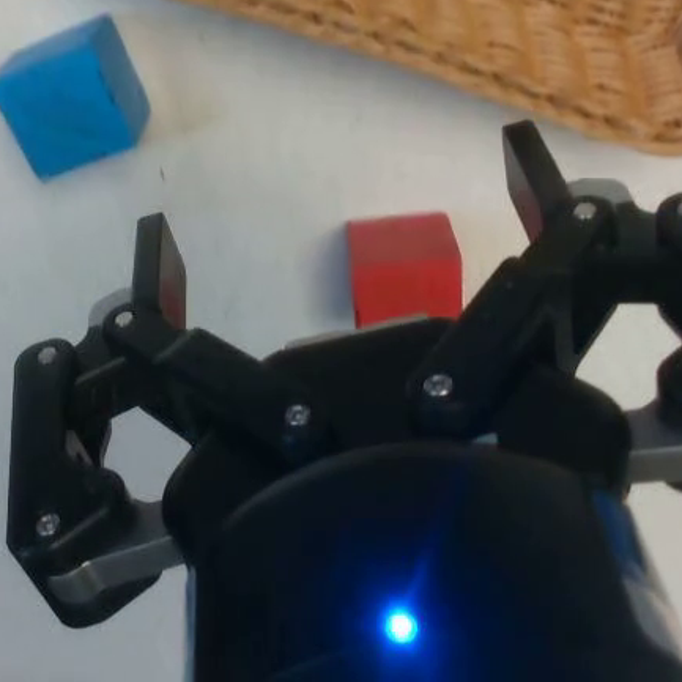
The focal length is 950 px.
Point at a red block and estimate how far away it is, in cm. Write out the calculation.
Position in the image: (405, 266)
Endpoints: (350, 274), (461, 262)
Span in the image = √((461 − 350)² + (274 − 262)²) = 112 px
Real span ≈ 4.9 cm
Depth = focal length × real span ÷ span in the image = 950 × 4.9 ÷ 112 = 41.6 cm
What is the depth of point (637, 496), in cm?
55.0
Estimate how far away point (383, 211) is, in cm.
47.0
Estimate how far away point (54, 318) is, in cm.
51.6
